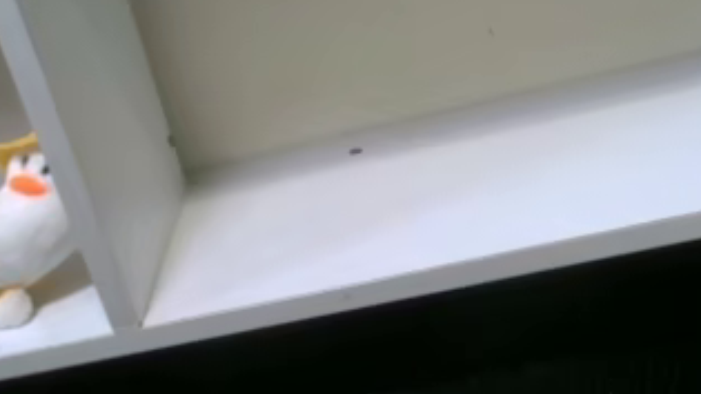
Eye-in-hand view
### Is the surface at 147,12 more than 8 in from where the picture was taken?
Yes.

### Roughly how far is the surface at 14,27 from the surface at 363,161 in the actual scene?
8.8 in.

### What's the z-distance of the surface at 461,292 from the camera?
13.9 in.

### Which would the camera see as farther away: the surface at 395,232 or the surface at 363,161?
The surface at 363,161.

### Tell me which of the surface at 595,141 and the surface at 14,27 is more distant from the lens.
The surface at 595,141.

